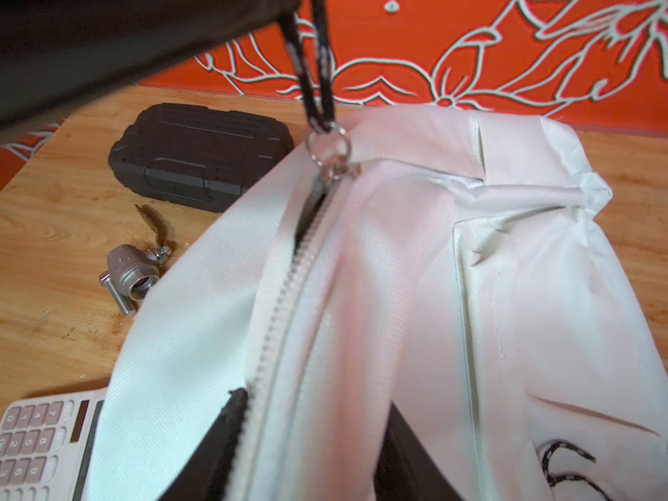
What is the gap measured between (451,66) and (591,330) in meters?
0.391

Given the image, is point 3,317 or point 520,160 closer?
point 520,160

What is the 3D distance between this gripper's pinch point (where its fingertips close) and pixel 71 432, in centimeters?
31.6

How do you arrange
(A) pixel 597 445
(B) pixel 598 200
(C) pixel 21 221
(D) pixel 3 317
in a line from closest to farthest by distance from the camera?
(A) pixel 597 445
(B) pixel 598 200
(D) pixel 3 317
(C) pixel 21 221

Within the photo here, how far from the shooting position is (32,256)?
0.369 meters

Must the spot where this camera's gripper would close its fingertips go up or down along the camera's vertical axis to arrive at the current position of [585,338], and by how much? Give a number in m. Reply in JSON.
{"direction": "down", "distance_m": 0.026}

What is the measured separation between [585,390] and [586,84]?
0.432 m

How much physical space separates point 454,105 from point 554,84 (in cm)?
13.8

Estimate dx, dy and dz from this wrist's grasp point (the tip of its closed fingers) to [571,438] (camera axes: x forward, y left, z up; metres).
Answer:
(0.153, -0.199, -0.094)

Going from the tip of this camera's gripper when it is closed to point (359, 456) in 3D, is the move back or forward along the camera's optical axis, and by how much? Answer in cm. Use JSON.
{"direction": "back", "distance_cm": 2.4}

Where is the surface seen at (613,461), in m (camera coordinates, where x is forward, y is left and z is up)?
(0.245, -0.217, -0.154)

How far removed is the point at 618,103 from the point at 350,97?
1.374 feet

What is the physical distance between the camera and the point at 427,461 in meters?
0.067

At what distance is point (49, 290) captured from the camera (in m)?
0.346

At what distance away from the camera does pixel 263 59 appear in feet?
1.622

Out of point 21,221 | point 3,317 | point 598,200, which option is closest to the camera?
point 598,200

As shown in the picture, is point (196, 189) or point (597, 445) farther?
point (196, 189)

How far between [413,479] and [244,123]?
0.418 m

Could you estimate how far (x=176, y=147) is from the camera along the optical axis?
36.8cm

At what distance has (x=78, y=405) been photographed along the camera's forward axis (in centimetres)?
26.6

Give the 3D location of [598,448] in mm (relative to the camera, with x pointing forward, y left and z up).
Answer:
(247, -208, -147)

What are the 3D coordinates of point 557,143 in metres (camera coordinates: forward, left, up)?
(0.265, -0.198, 0.090)

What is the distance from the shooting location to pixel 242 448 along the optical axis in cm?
6.6

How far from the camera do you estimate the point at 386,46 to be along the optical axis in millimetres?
449

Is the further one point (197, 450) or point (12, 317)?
point (12, 317)

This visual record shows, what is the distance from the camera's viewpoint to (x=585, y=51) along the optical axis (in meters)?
0.420

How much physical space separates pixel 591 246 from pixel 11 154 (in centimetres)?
86.2
